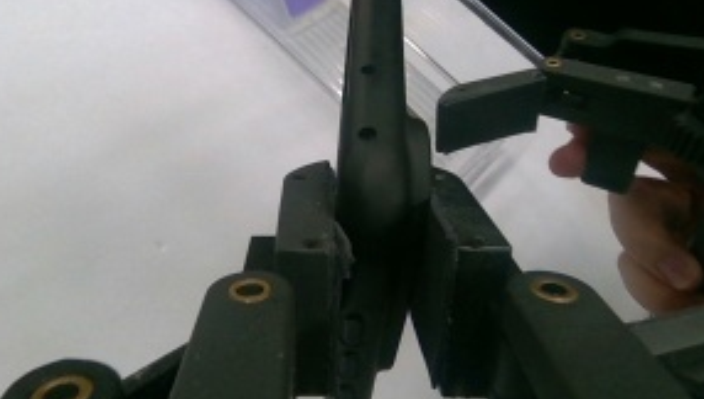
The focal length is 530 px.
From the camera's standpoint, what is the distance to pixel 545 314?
2.64 inches

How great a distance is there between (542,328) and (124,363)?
20.7cm

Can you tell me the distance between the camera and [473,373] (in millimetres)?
80

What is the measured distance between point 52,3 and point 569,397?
1.158 feet

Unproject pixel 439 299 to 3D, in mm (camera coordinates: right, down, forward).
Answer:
(13, 15, 81)

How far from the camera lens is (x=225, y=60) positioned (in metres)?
0.345

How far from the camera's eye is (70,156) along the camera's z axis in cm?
26.2

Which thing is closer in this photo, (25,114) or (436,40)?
(25,114)

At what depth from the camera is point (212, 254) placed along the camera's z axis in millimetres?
269

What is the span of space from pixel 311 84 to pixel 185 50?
8.7cm

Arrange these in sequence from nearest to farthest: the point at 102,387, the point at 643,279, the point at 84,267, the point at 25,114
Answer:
1. the point at 102,387
2. the point at 643,279
3. the point at 84,267
4. the point at 25,114

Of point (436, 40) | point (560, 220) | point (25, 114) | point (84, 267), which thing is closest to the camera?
point (84, 267)

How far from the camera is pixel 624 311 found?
0.382 meters

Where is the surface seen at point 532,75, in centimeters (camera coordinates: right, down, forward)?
(6.3, -4.4, 19.3)

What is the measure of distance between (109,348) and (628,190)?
0.723 ft

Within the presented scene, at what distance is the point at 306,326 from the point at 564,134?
442 millimetres

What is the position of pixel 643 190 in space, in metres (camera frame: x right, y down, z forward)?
(0.110, -0.003, 0.210)

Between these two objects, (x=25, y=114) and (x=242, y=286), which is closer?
(x=242, y=286)

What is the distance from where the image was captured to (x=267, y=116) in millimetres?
335

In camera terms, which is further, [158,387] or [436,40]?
[436,40]

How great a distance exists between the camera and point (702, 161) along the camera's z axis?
17.3 centimetres

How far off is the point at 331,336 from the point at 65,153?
0.238m

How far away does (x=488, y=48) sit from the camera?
49.6 cm
